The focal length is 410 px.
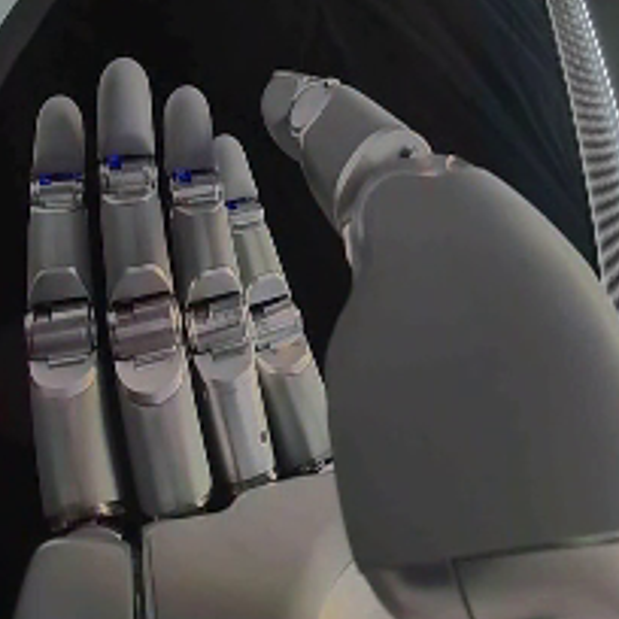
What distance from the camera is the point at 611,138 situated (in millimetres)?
1771

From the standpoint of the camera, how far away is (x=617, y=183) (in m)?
1.727

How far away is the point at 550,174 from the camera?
1.686 meters

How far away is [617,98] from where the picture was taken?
1.737m

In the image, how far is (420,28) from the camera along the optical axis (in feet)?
4.194

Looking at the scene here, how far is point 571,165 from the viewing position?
6.105 ft

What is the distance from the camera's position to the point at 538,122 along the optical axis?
1707 mm

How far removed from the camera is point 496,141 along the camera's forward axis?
144.5 centimetres
